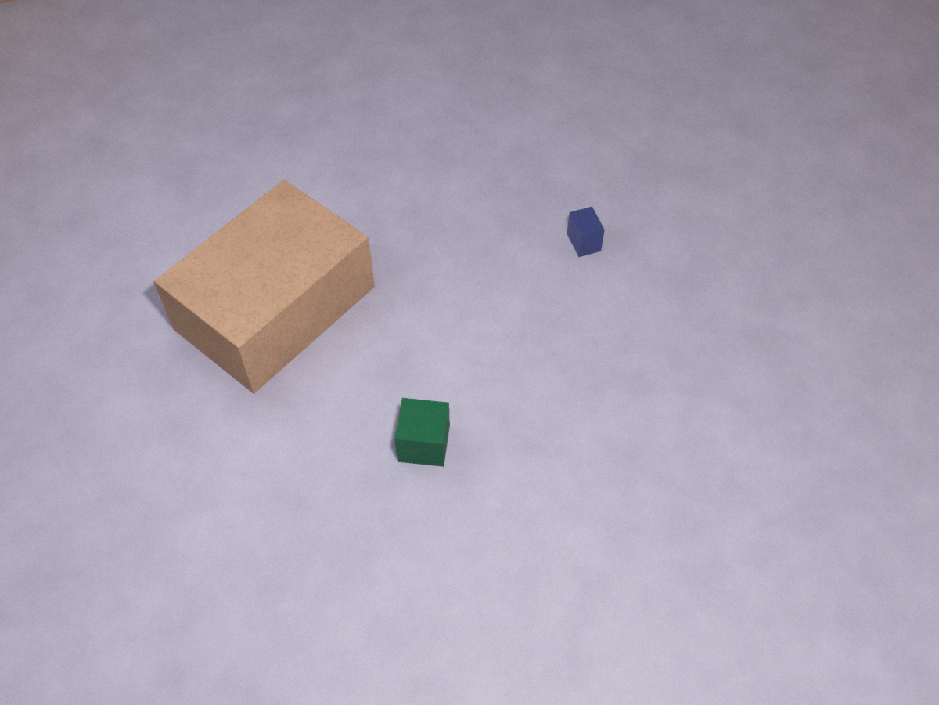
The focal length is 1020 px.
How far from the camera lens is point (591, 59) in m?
1.474

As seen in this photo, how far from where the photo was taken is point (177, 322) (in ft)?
3.865

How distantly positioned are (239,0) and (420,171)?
1.484ft

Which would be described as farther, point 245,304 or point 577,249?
point 577,249

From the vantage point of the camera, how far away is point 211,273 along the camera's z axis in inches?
44.81

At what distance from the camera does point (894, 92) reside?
1.438 m

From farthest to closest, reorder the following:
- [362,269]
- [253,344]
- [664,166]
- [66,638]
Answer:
[664,166]
[362,269]
[253,344]
[66,638]

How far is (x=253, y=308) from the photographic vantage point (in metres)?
1.112

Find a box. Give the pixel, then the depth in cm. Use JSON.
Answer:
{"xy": [267, 284], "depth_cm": 113.0}

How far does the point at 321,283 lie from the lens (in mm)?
1144

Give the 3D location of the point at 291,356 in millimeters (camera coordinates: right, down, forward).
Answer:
(-205, 5, 1181)

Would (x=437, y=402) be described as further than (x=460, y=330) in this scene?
No

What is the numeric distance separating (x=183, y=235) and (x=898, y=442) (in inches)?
34.79

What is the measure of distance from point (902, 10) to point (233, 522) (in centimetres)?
122.2

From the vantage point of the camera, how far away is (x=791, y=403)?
1.155m

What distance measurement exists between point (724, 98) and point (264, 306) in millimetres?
727

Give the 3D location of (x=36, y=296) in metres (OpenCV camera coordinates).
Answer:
(-0.523, -0.068, 1.238)

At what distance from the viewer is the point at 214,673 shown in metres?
0.987
